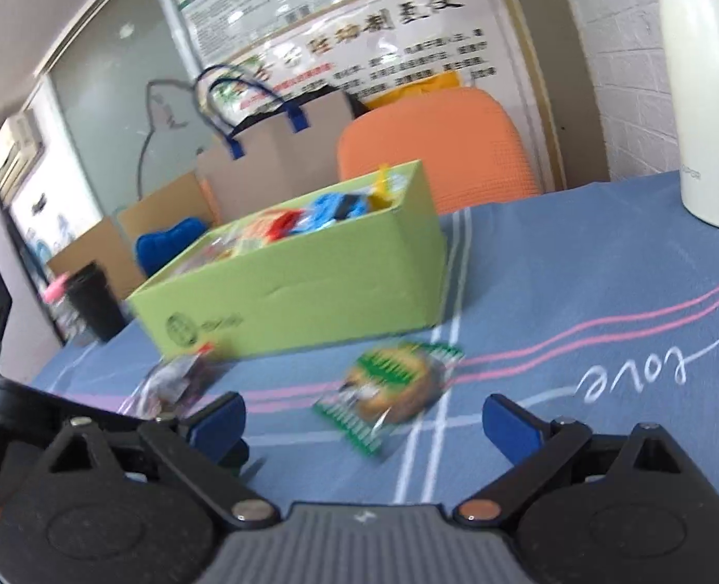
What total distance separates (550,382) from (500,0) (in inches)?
38.93

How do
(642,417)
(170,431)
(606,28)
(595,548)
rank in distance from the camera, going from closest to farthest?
(595,548)
(170,431)
(642,417)
(606,28)

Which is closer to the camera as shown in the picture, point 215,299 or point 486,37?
point 215,299

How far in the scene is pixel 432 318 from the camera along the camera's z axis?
265mm

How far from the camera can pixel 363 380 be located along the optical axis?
0.704ft

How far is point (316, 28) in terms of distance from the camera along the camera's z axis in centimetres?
89.5

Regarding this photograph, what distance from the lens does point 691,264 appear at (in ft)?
0.67

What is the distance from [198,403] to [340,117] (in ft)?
2.35

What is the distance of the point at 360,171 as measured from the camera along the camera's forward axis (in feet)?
2.39

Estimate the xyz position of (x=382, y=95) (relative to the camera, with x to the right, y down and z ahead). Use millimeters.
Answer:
(60, -530, 950)

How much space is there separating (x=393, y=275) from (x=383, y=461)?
0.385ft

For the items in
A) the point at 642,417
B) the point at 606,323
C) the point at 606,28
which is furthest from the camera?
the point at 606,28

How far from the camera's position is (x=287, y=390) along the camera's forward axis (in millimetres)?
267

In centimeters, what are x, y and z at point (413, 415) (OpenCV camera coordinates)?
(2.9, 6.7, 20.2)

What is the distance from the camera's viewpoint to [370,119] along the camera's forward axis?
2.307 ft

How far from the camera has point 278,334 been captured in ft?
0.99

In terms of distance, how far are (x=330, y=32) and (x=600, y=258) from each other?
3.197 feet

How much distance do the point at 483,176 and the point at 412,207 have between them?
1.496ft

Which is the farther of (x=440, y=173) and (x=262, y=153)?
(x=262, y=153)

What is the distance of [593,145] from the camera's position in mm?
854

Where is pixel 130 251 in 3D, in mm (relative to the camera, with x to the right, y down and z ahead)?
(-454, -82, 668)

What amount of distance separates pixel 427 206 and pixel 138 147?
144.1cm

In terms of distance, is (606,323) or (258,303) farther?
(258,303)
